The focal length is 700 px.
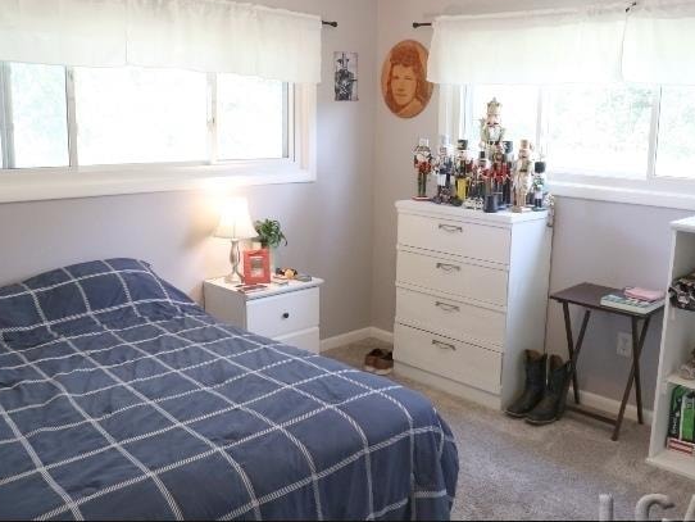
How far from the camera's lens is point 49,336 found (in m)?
2.79

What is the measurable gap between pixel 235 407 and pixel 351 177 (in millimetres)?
2374

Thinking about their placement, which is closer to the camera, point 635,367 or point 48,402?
point 48,402

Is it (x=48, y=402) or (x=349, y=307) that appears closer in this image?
(x=48, y=402)

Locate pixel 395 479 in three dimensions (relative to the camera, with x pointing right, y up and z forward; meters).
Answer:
(0.14, -0.65, 2.10)

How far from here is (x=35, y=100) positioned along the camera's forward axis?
3.05 metres

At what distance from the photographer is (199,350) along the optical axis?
104 inches

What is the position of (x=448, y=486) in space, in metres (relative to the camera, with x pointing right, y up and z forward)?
(0.33, -0.74, 2.29)

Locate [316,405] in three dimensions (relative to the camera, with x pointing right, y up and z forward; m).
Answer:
(-0.09, -0.44, 2.13)

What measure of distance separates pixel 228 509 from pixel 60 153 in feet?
6.75

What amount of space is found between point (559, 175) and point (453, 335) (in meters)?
0.98

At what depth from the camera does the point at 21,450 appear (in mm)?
1864

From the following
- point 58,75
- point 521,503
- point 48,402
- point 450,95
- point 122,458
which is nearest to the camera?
point 122,458

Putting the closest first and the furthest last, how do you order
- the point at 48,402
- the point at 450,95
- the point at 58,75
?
the point at 48,402 < the point at 58,75 < the point at 450,95

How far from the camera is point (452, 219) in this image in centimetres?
346

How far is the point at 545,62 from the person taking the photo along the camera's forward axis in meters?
3.36

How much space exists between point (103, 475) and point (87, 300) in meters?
1.40

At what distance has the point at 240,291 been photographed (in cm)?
340

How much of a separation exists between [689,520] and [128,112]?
285 centimetres

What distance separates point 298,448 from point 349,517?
256 millimetres

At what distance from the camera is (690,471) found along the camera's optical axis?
282 centimetres

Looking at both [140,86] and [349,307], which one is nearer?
[140,86]

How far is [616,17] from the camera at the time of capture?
3105 millimetres
